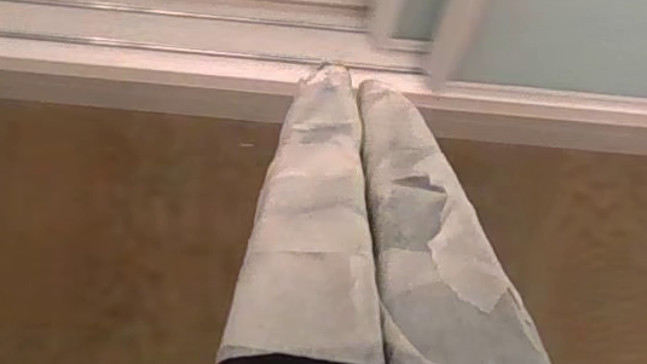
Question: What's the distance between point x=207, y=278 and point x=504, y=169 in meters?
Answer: 0.314 m

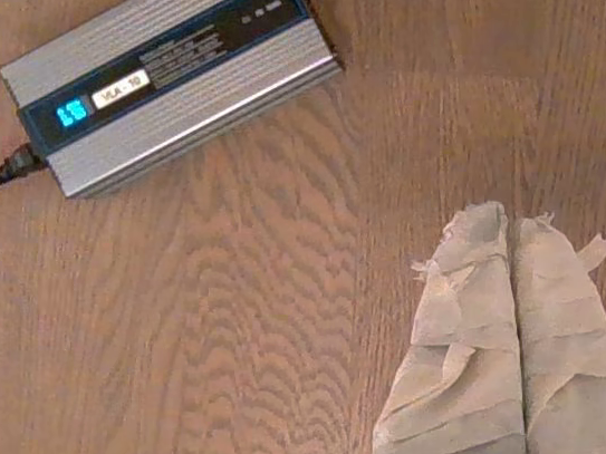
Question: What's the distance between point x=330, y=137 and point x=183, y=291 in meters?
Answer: 0.167 m

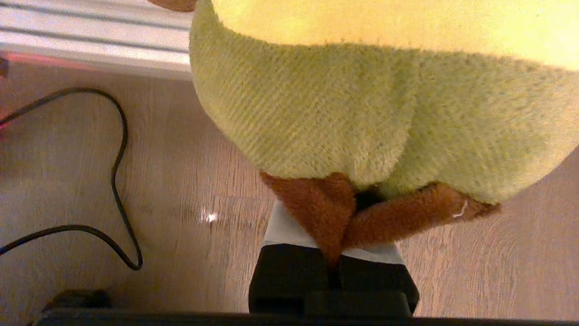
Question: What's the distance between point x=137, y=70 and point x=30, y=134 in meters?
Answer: 0.245 m

